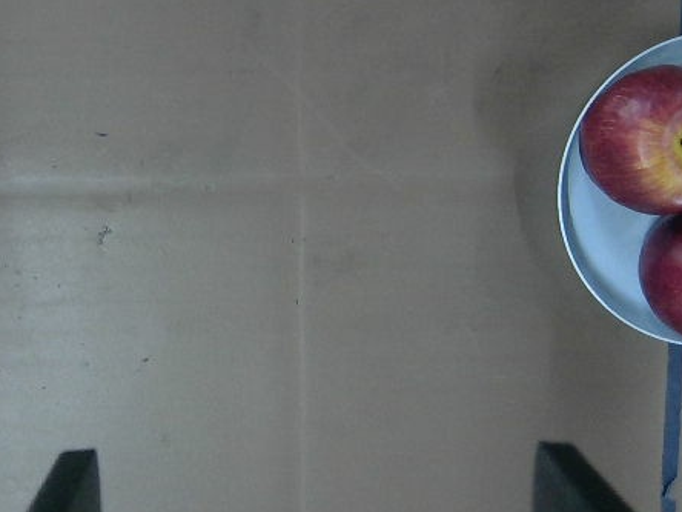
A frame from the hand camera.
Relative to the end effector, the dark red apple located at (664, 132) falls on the right.
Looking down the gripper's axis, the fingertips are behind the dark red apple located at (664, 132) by 20.9cm.
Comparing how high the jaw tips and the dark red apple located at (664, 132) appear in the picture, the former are lower.
